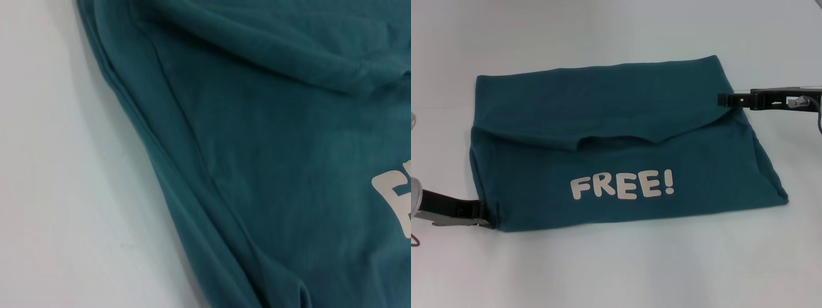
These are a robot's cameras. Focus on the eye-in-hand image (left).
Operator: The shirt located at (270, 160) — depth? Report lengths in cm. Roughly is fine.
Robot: 24
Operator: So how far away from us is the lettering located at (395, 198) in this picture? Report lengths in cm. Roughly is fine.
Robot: 28
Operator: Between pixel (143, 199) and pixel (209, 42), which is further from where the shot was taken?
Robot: pixel (209, 42)
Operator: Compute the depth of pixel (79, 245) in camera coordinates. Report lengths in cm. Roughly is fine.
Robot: 18
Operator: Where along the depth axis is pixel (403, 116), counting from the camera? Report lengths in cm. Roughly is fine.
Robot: 32
